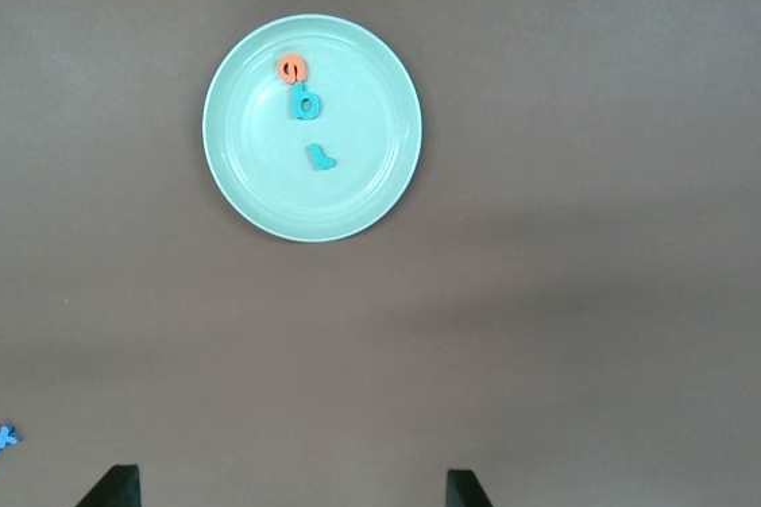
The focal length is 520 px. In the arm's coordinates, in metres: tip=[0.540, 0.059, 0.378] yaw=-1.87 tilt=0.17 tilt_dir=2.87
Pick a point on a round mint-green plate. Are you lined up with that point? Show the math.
Round mint-green plate: pixel (366, 127)
Going straight down, the gripper lands at: (315, 245)
Error right in the image ≈ 0.050 m
Error up in the image ≈ 0.114 m
Image right, in the arm's axes = (cos(yaw), sin(yaw)) = (cos(-1.87), sin(-1.87)) = (-0.295, -0.956)
Image up, in the arm's axes = (-sin(yaw), cos(yaw)) = (0.956, -0.295)
Move = error right · image right + error up · image up = 0.050 · (-0.295, -0.956) + 0.114 · (0.956, -0.295) = (0.094, -0.081) m
New position = tip + move = (0.540, 0.059) + (0.094, -0.081) = (0.634, -0.022) m
Distance to move = √(0.094² + (-0.081)²) = 0.124 m
Lined up (within 0.02 m)? 0.124 ≥ 0.02, so no
